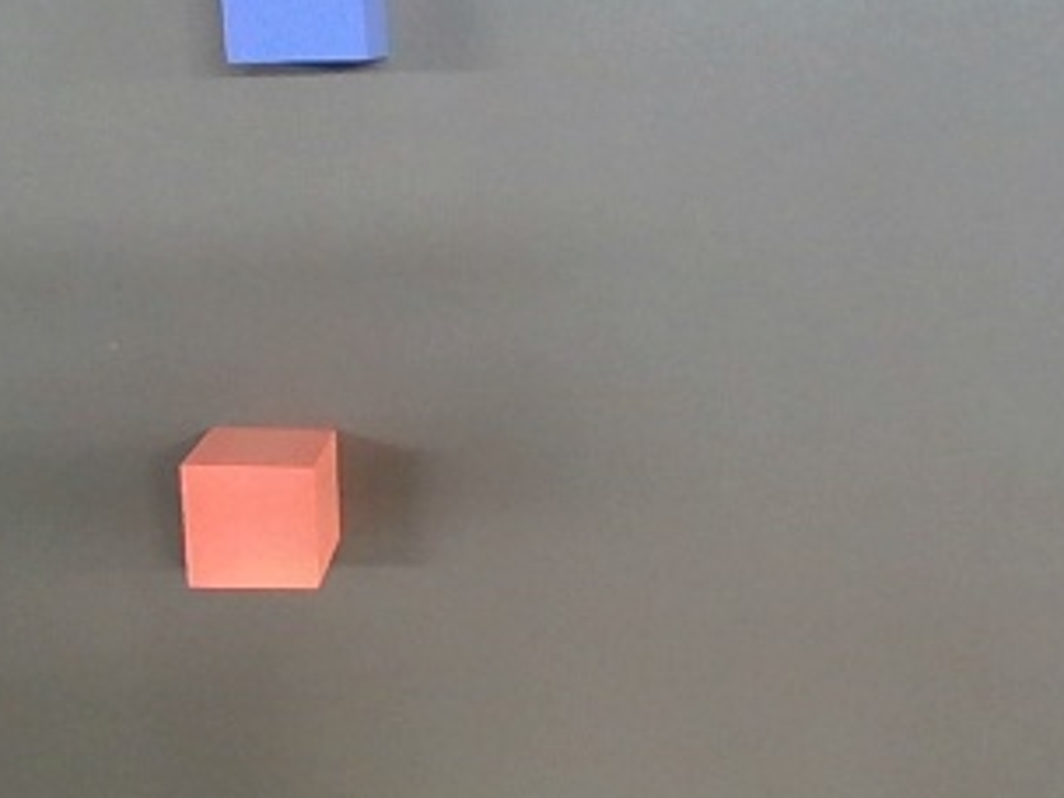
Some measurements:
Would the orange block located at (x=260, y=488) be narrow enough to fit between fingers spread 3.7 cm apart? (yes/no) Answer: no
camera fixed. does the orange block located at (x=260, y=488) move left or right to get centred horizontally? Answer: right
